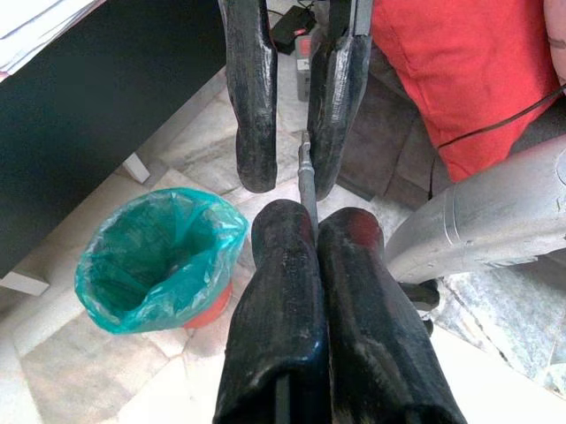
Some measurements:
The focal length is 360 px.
Question: At what distance from the camera does the surface at (481, 337) appear (mm)?
Answer: 772

Question: I need to know if the surface at (506, 123) is closer than 300 mm to the camera. Reply YES or NO.
Answer: NO

Question: Give me the range from the camera to the surface at (478, 97). Measure in mm.
Answer: 435

Question: how far away is the surface at (539, 208) from the camera in this shot
Measure in mm.
Answer: 275

Question: Tell me which of the surface at (191, 167) and the surface at (240, 54) is more distant from the lens.
Answer: surface at (191, 167)

Question: What's the z-distance of the surface at (44, 290) from the camera (mm)?
Answer: 860

